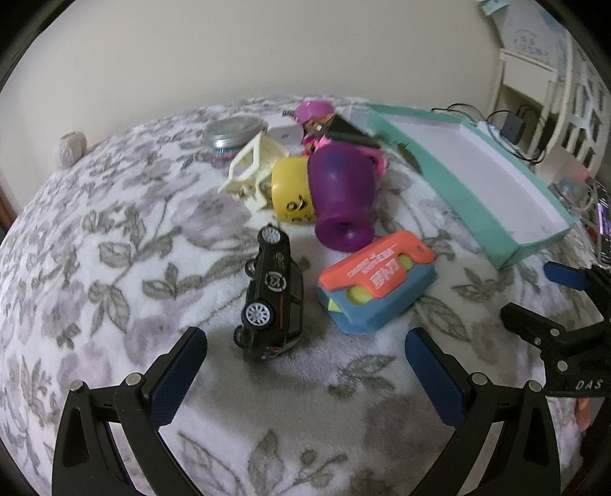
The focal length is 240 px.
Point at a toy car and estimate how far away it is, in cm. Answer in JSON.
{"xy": [272, 312], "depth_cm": 9.4}
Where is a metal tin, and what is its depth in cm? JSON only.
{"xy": [232, 131], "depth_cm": 21.1}
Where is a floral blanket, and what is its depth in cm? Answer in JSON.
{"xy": [128, 250], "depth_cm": 15.4}
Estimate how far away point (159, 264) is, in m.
0.145
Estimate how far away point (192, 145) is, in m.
0.268
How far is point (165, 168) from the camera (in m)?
0.233
